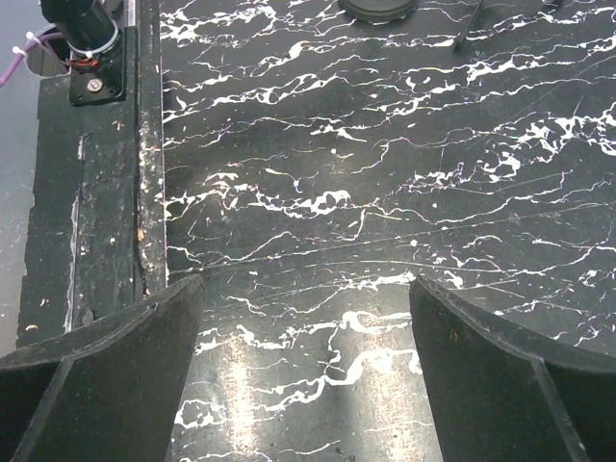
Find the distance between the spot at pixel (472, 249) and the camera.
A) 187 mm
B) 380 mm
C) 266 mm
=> B)
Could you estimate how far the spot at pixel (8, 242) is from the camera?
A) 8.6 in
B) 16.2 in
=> B)
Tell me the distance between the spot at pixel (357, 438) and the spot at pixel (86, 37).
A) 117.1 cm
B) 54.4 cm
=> B)
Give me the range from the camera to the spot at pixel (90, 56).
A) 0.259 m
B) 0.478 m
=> B)
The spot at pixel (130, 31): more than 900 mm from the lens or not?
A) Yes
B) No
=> B)
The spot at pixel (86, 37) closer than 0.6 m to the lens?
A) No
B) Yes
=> B)
